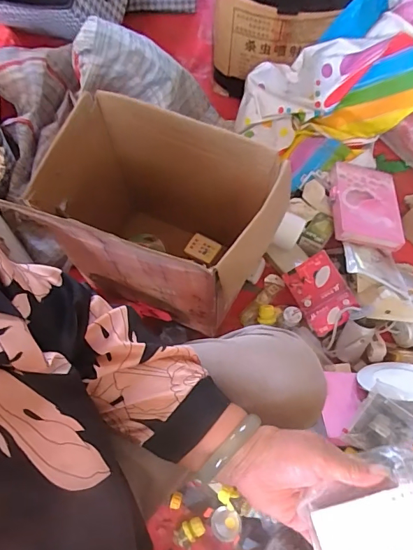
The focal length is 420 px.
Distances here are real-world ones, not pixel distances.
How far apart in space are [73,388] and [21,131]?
822 mm

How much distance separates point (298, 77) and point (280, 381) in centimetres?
89.3

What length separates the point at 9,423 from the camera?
230 millimetres

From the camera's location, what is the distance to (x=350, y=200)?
97.8 centimetres

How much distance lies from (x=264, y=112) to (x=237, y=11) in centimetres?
21.1

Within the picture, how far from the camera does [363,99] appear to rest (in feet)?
3.55

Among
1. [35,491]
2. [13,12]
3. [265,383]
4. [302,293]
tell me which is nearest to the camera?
[265,383]

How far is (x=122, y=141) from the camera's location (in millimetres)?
796

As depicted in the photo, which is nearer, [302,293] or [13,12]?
[302,293]

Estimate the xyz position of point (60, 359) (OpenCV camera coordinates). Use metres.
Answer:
(-0.110, 0.064, 0.303)

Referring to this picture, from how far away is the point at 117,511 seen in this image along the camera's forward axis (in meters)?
0.45

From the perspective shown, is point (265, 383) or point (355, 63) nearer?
point (265, 383)

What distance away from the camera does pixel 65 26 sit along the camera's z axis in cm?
113.4

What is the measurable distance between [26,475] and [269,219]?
1.561ft

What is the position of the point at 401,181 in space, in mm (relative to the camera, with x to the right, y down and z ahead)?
(490, -226, 1125)

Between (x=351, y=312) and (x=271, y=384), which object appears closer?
(x=271, y=384)

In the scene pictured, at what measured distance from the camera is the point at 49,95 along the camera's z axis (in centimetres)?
107.4

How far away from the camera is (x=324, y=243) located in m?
0.98

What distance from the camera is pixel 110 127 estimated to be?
2.519ft

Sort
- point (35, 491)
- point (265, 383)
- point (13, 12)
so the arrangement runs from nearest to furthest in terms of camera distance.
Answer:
point (265, 383)
point (35, 491)
point (13, 12)

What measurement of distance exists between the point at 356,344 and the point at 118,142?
59.6 centimetres

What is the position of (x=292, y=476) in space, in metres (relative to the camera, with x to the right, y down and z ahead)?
(0.071, 0.166, 0.326)

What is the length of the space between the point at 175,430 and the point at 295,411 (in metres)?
0.12
